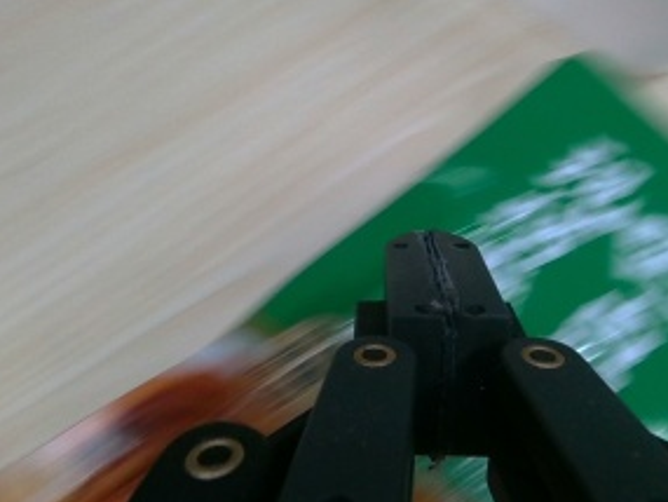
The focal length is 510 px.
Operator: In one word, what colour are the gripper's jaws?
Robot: Black
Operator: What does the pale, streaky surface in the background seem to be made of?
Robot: Light wood
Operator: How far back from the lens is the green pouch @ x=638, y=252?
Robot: Close to 15.2 centimeters.
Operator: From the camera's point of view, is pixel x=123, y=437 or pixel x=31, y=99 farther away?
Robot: Pixel x=31, y=99, I'd say.
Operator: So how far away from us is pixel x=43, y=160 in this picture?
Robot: I'd estimate 19.0 centimeters.
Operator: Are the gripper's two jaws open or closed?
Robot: Closed together
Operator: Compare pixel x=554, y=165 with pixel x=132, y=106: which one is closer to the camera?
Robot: Pixel x=554, y=165, I think.
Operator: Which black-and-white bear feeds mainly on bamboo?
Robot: The giant panda
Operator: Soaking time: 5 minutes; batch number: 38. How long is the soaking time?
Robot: The soaking time is 5 minutes.
